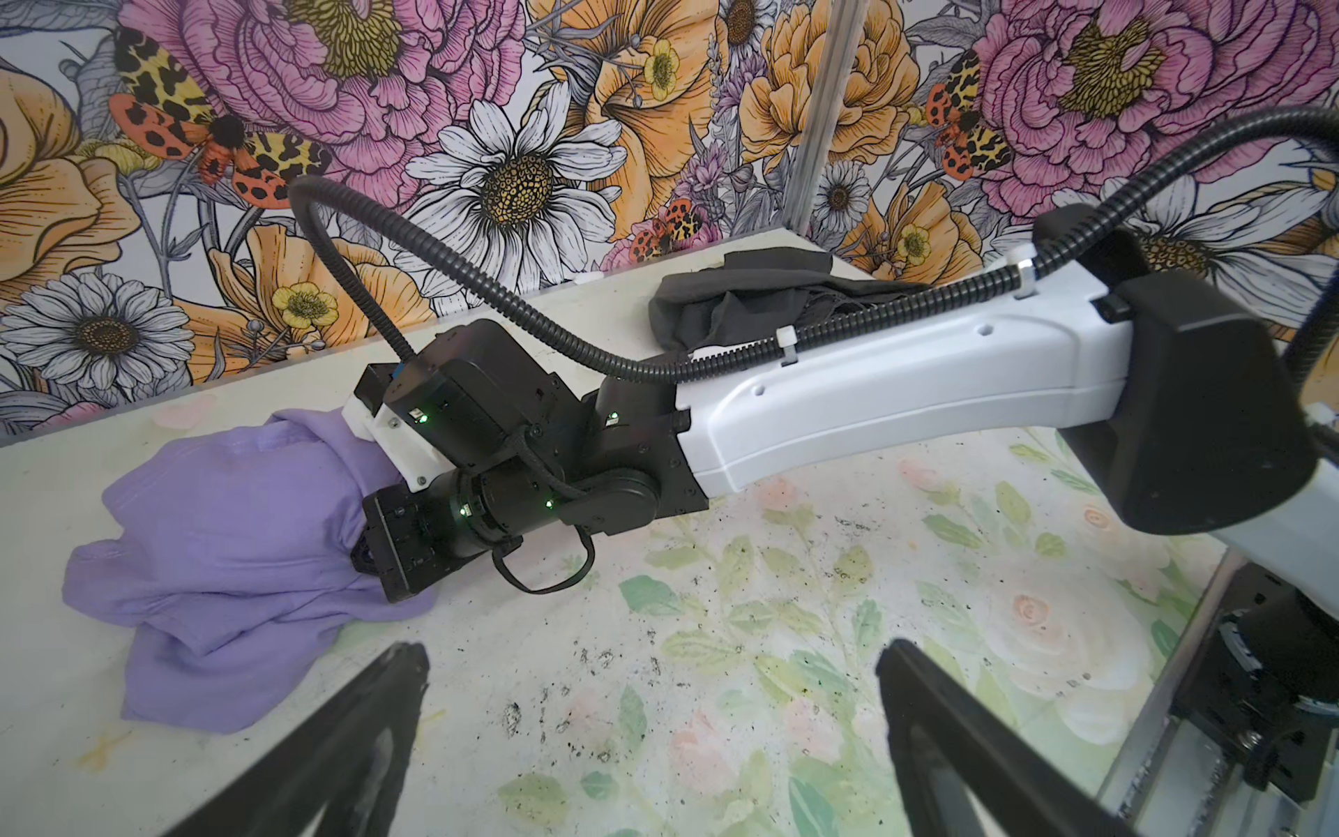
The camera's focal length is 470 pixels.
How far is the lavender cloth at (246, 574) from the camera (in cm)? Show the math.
Real size ~ 19.0 cm
Edges: (164, 446), (307, 668)
Size in the image = sqrt((307 - 164)**2 + (668 - 446)**2) = 264 px
Distance = focal length * real size / size in the image = 470 * 19.0 / 264 = 33.8 cm
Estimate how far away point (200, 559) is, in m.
0.310
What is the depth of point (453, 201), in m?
0.587
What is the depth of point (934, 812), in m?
0.081
